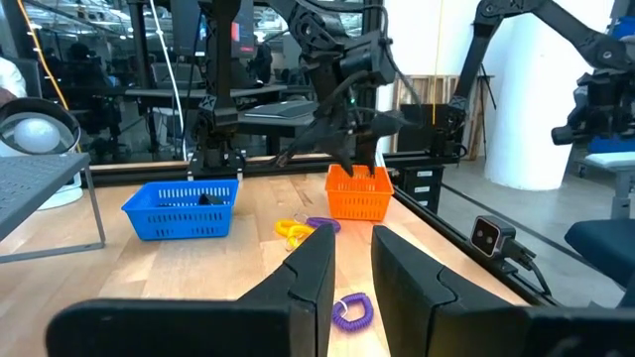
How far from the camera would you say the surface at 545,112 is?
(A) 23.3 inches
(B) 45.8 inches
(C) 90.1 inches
C

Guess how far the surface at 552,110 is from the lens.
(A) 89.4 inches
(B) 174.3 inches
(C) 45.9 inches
A

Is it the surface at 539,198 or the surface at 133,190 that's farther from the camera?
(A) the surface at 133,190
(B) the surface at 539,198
B

